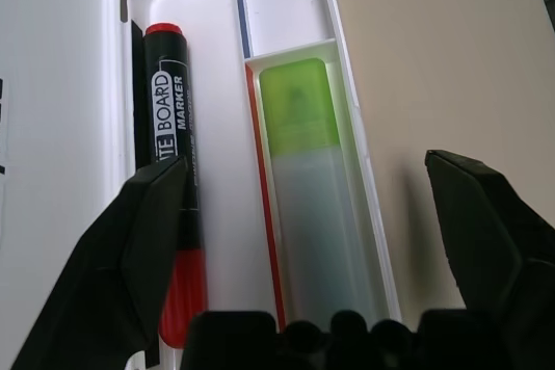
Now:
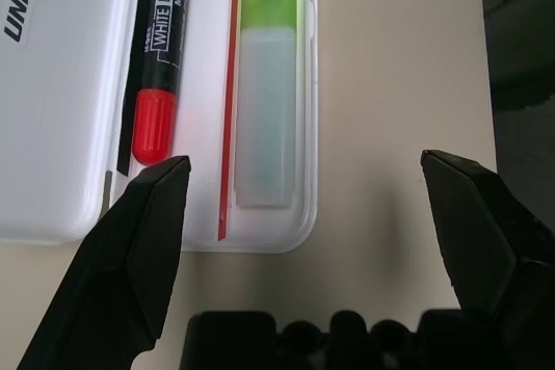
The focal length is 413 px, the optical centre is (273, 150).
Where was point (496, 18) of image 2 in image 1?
hidden
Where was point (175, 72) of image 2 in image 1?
[194, 218]
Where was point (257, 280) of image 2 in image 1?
out of view
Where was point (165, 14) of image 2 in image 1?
[169, 145]
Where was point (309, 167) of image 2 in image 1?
hidden
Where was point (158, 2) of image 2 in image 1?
[158, 132]
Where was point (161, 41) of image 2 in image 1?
hidden
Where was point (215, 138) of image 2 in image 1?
[261, 301]
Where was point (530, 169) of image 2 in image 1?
out of view
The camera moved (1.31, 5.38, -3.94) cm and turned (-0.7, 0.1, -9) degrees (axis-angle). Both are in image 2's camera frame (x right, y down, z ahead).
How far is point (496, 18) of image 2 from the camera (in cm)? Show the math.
In image 1: hidden, so can't triangulate
Estimated depth ≈ 36.5 cm
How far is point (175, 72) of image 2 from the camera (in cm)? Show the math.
In image 1: (194, 218)
Lens distortion: small
Without the rotation = (194, 218) rotated by (0.7, -0.1, 9) degrees = (184, 200)
Shift in y = 200 − 72 = 128 px
Pixels from centre = 200 − 150 = 50 px
Depth = (focal length × move down − pixels from centre × move ahead) ÷ shift = (413 × 5.38 − 50 × (-3.94)) ÷ 128 = (2221.94 − (-197)) ÷ 128 = 2418.94 ÷ 128 = 18.9 cm
